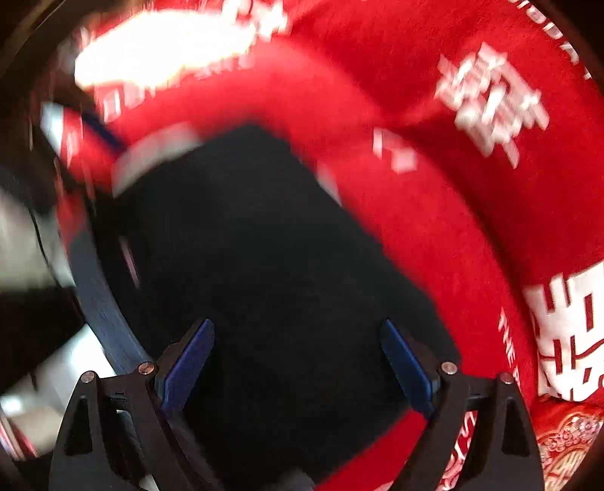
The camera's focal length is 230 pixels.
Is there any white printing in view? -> Yes, there is white printing in view.
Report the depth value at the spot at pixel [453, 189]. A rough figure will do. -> Estimated at 29 centimeters.
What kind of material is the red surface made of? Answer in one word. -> Fabric
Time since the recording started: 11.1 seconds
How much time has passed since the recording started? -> 11.1 seconds
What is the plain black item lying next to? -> The black item is next to red fabric with white markings.
